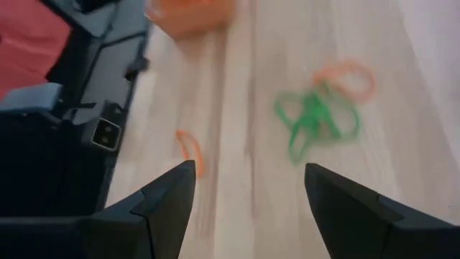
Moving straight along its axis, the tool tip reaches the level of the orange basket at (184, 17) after 33.4 cm.
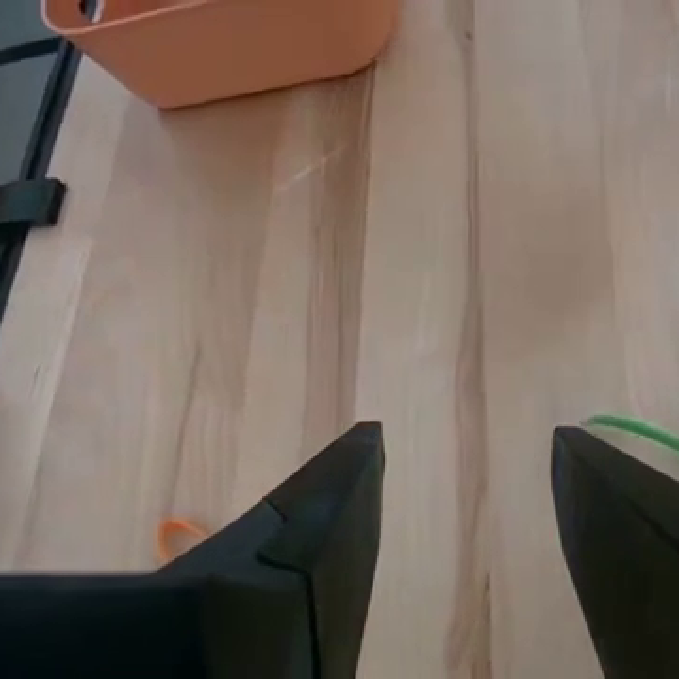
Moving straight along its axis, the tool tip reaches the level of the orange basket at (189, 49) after 19.4 cm.
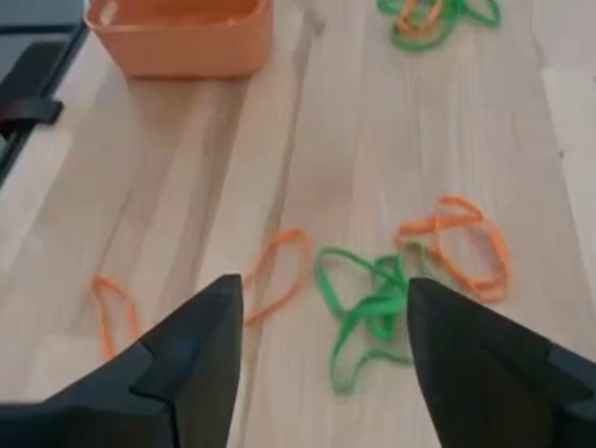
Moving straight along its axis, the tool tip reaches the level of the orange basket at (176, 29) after 32.7 cm.
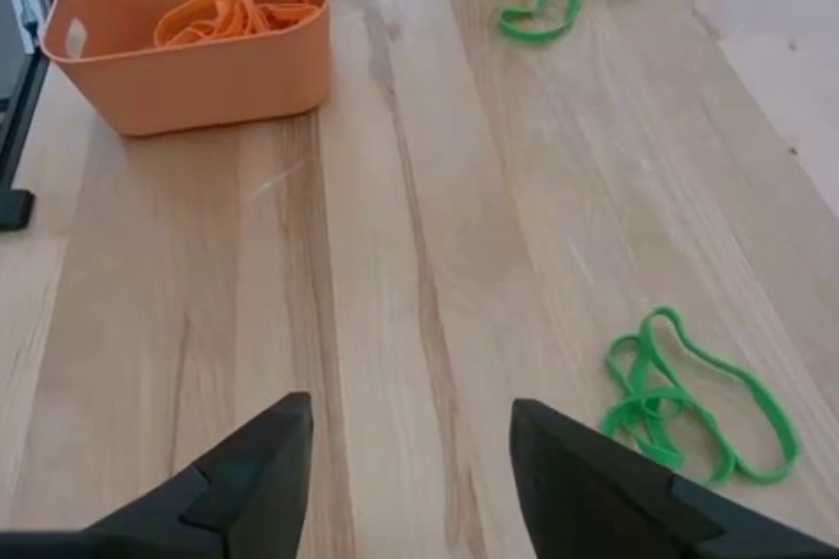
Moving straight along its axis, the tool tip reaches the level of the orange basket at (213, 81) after 22.9 cm.
